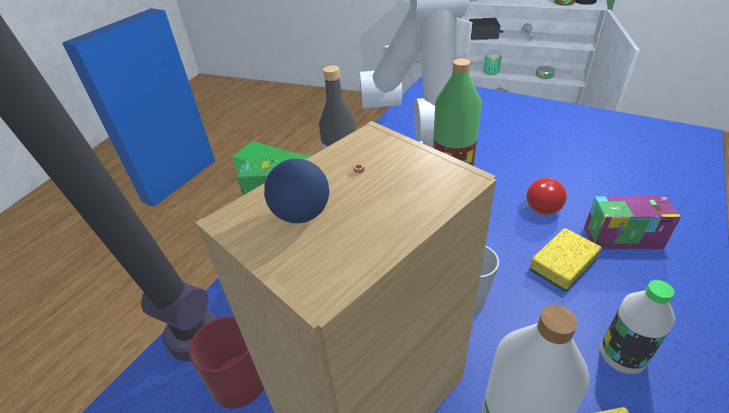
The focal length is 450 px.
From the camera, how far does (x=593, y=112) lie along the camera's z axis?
49.03 inches

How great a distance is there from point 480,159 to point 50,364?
70.73 inches

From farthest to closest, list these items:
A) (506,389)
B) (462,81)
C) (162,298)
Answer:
(462,81) → (162,298) → (506,389)

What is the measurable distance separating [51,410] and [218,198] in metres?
1.211

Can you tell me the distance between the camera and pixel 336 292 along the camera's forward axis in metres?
0.340

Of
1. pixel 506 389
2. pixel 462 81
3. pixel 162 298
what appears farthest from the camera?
pixel 462 81

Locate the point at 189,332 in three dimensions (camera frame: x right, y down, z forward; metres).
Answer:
(-0.278, 0.200, 0.710)

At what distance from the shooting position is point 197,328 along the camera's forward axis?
0.719 meters

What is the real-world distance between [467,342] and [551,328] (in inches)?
9.54

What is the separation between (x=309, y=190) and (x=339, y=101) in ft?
1.768

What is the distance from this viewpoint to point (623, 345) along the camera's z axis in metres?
0.643

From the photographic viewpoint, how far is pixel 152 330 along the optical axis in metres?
1.834

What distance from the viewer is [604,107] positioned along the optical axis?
1824 mm

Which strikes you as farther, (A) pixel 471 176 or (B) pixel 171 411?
(B) pixel 171 411

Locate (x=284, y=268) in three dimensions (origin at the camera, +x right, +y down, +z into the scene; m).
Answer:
(-0.064, 0.051, 0.362)

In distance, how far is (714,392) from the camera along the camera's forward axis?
642mm

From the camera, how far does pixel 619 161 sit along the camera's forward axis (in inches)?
42.06

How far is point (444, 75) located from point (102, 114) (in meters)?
1.819

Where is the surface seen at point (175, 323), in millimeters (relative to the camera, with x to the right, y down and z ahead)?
(-278, 173, 659)

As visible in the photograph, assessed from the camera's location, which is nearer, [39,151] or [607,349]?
[39,151]

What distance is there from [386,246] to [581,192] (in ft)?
2.539

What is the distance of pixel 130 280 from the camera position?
2048 millimetres

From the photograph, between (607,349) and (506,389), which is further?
(607,349)
